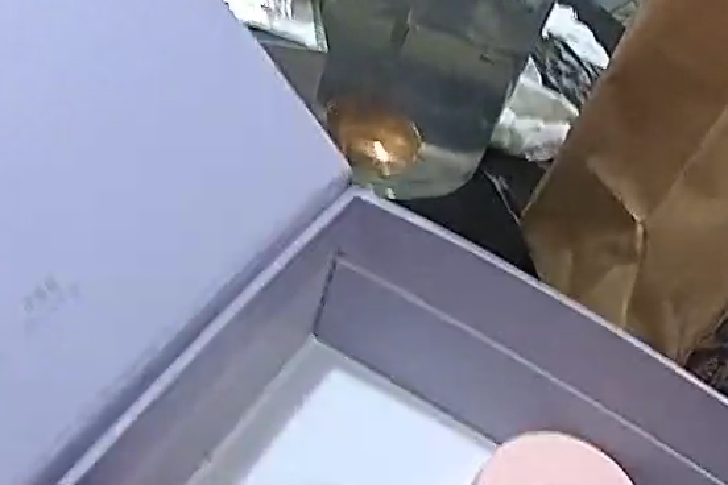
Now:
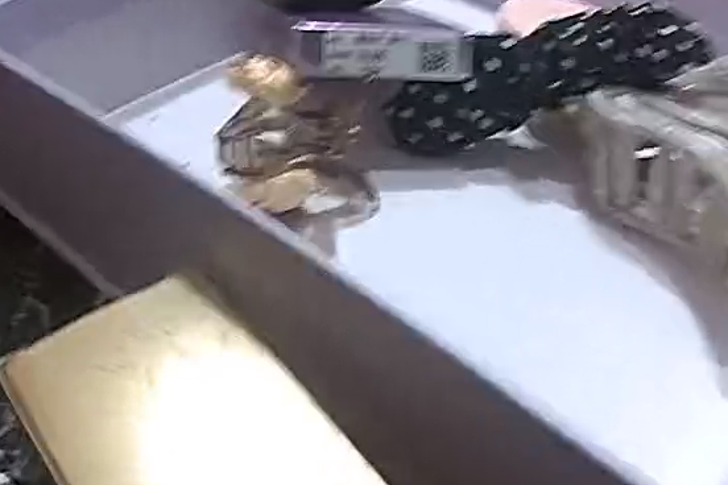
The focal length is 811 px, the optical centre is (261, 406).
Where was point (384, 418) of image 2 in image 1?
out of view
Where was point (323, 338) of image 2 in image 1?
out of view
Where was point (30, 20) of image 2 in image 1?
out of view
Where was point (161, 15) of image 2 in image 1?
out of view
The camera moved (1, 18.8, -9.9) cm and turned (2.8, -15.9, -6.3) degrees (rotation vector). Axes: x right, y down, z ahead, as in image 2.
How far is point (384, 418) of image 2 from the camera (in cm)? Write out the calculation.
Match in image 1: out of view, so can't triangulate
Estimated depth ≈ 14.3 cm
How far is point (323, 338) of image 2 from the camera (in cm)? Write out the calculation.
Match in image 1: out of view, so can't triangulate
Estimated depth ≈ 14.3 cm
